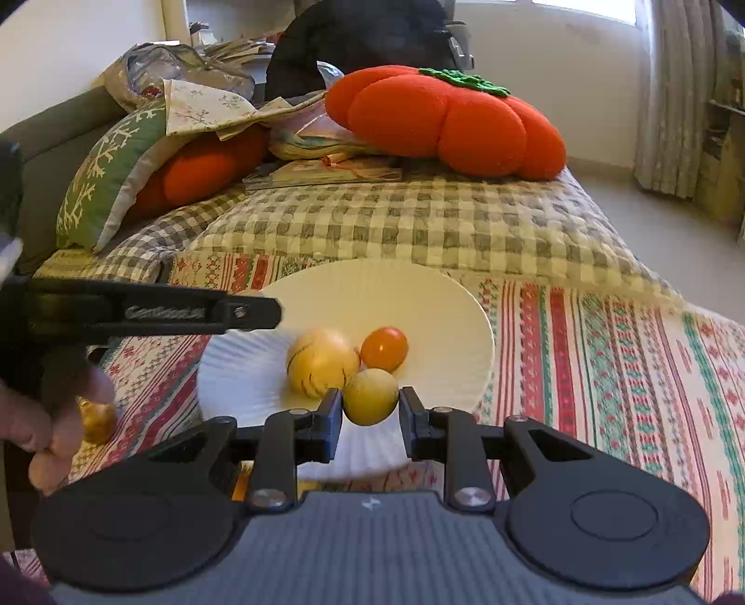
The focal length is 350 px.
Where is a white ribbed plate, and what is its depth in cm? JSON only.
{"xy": [363, 295], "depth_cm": 30.3}
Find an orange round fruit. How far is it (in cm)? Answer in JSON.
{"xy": [384, 349], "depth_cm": 24.6}
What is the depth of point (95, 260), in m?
0.428
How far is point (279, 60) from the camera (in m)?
0.870
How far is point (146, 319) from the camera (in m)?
0.112
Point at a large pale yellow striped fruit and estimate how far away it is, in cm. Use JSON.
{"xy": [321, 360], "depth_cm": 23.1}
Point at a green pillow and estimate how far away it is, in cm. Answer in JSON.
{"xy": [135, 148], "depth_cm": 40.2}
